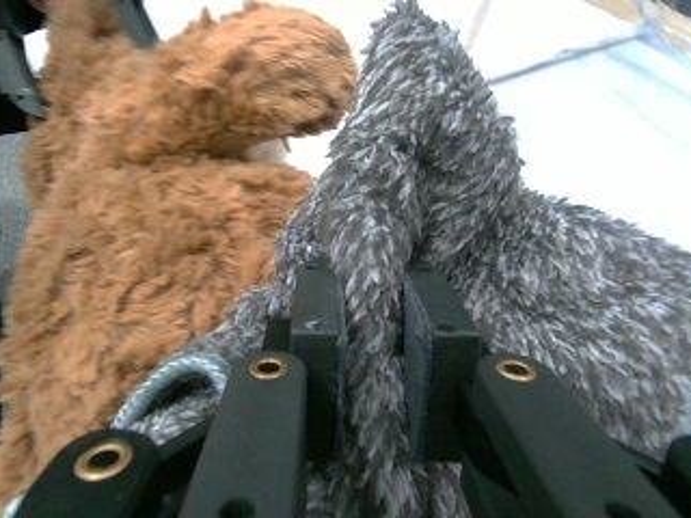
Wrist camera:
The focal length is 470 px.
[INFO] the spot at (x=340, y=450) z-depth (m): 0.08
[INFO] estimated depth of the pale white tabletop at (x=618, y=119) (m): 0.35
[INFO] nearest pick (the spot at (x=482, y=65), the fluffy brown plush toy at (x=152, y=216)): fluffy brown plush toy at (x=152, y=216)
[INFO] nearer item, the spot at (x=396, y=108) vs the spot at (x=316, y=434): spot at (x=316, y=434)
